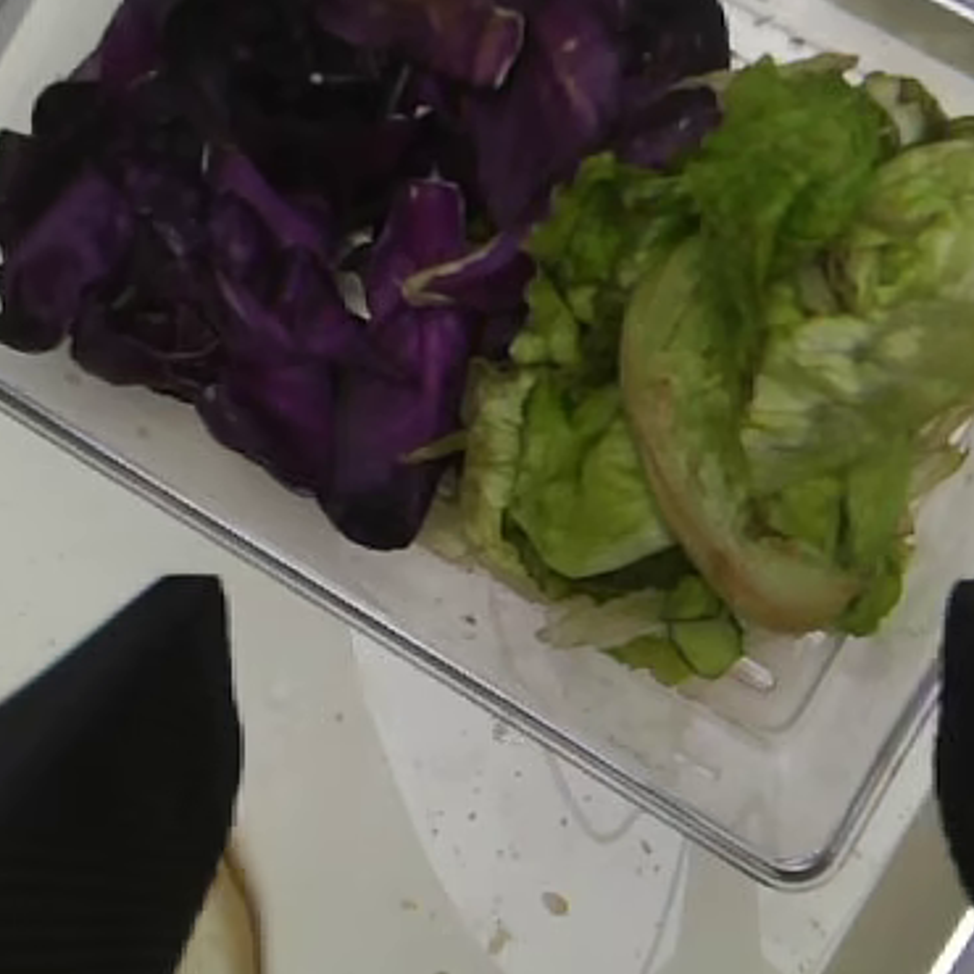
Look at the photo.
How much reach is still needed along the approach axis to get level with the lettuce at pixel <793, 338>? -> about 9.5 centimeters
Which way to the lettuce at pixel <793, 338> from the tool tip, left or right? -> right
